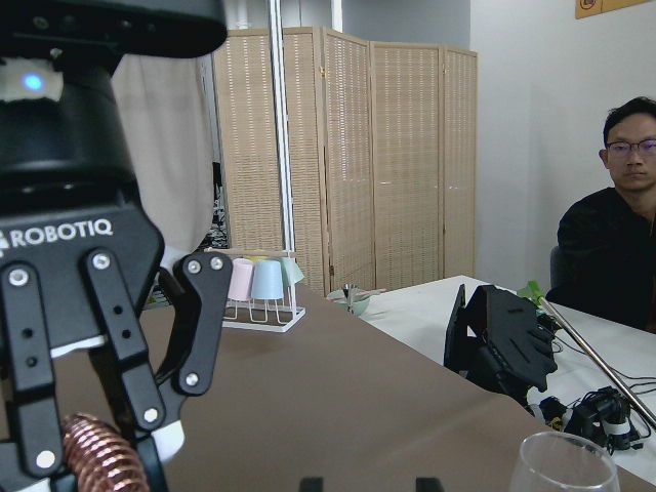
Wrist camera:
Operator: Work out which of pixel [440, 254] and pixel [246, 224] is closer to the camera.
Robot: pixel [246, 224]
Operator: Compute the depth of pixel [36, 304] in camera coordinates.
Robot: 0.5 feet
Operator: I need to know which is nearer the camera, pixel [468, 148] or pixel [319, 67].
Robot: pixel [319, 67]
Operator: How far does pixel [524, 37] lie from the point of view of this shot?
Robot: 9.2 feet
Operator: Pixel [482, 429] is how far from the camera?
Robot: 2.3 feet
